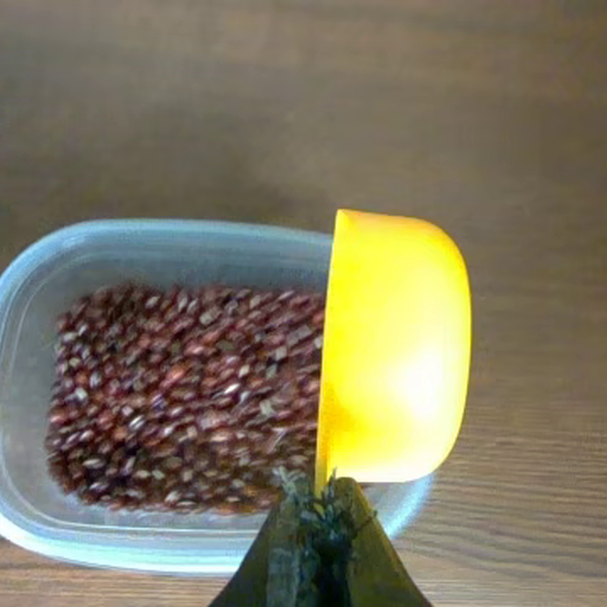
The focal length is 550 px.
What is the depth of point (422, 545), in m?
0.253
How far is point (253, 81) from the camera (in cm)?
31.6
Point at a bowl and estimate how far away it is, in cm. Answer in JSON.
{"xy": [152, 252], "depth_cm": 21.1}
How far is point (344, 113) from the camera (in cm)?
31.9
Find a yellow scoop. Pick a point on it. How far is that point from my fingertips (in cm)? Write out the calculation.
Where the fingertips would meet: at (327, 503), depth ~ 9.5 cm
Yellow scoop: at (395, 334), depth ~ 10.6 cm
Ahead = object depth - fingertip depth = 10.6 - 9.5 = 1.1 cm
Right of the fingertips ~ 1.3 cm
Down from the fingertips ~ -2.9 cm
Distance = sqrt(ahead**2 + right**2 + down**2) = sqrt(1.1**2 + 1.3**2 + (-2.9)**2) = 3.4 cm
